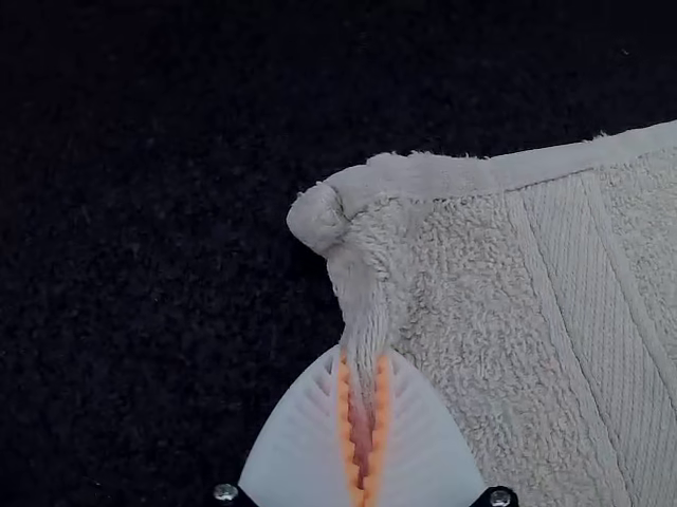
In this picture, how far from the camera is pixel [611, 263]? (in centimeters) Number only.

13.3

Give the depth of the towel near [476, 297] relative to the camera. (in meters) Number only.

0.127

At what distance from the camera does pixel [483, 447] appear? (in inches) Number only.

4.5

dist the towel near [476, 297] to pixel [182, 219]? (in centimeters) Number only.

6.7

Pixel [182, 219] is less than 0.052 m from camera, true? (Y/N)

N

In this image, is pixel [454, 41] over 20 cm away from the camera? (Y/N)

N

